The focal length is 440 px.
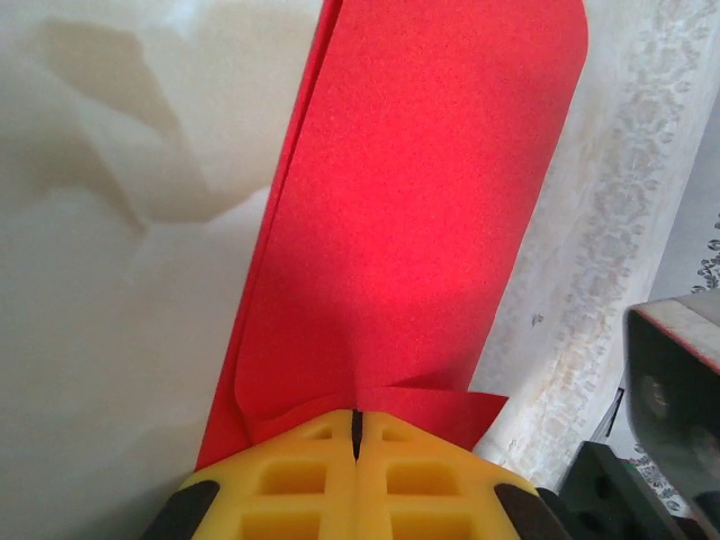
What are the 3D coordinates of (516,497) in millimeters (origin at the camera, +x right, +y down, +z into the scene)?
(23, 31, 60)

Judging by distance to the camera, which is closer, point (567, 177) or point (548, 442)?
point (567, 177)

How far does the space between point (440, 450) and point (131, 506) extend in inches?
1.85

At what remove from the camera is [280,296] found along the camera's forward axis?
7.0cm

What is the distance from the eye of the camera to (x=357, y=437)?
78mm

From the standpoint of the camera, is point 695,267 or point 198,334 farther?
point 695,267

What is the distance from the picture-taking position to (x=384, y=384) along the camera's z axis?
0.336 feet

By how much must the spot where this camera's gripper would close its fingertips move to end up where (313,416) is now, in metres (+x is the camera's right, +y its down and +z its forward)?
(-0.008, -0.006, -0.008)

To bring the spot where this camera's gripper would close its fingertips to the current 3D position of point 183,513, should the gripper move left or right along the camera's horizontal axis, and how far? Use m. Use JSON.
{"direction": "left", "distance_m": 0.023}

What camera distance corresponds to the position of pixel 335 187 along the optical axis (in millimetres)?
73

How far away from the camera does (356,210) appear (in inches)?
3.07

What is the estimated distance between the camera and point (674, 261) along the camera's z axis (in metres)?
0.550

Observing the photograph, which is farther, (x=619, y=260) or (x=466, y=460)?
(x=619, y=260)

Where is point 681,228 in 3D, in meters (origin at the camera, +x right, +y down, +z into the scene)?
(0.406, -0.055, 0.540)

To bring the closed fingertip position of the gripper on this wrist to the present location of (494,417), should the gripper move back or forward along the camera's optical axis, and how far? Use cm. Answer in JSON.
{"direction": "forward", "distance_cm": 7.0}

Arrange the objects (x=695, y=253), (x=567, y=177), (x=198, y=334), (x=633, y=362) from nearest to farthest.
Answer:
(x=198, y=334) < (x=633, y=362) < (x=567, y=177) < (x=695, y=253)

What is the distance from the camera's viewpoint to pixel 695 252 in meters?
0.534

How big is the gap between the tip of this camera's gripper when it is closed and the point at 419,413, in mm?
30

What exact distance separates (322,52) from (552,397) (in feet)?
0.830

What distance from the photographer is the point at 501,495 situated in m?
0.061

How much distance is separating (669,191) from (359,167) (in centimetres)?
43.9

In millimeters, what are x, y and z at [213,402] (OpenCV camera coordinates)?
(-21, 19, 66)

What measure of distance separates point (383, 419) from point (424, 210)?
0.142ft

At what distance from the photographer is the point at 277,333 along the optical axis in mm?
72

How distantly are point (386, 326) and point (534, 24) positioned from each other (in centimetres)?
8.1

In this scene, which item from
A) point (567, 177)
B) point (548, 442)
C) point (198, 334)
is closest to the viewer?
point (198, 334)
